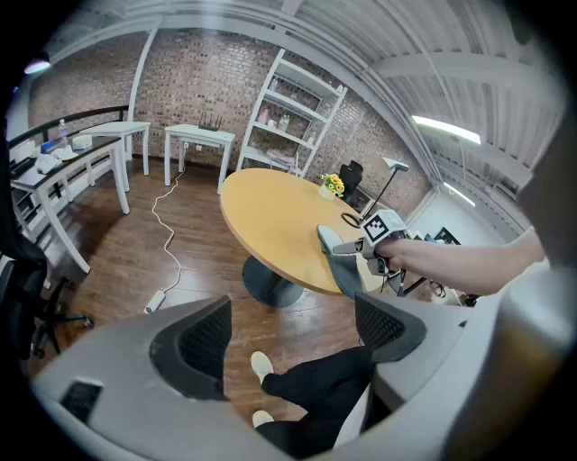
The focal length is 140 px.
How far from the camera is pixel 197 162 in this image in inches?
83.71

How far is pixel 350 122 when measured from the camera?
7.203ft

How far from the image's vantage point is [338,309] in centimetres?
120.4

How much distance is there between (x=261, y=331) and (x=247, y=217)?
0.85 meters

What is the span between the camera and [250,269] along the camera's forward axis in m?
1.15

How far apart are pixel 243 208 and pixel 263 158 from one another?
1.66 m

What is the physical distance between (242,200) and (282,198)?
0.747 feet

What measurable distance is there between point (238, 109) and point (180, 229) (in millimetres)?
2068

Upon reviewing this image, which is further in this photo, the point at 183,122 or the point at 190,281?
the point at 183,122

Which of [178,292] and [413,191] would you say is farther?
[413,191]

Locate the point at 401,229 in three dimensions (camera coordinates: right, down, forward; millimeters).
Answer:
(269, -2, 276)

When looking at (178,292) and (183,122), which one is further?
(183,122)

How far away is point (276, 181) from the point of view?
2.805 feet

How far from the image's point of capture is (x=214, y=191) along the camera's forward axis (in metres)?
1.83

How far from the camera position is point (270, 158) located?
1.87m

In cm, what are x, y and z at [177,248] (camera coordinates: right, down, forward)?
(-99.5, 16.0, 98.9)

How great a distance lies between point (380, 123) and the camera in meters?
2.27

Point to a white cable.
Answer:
(167,243)
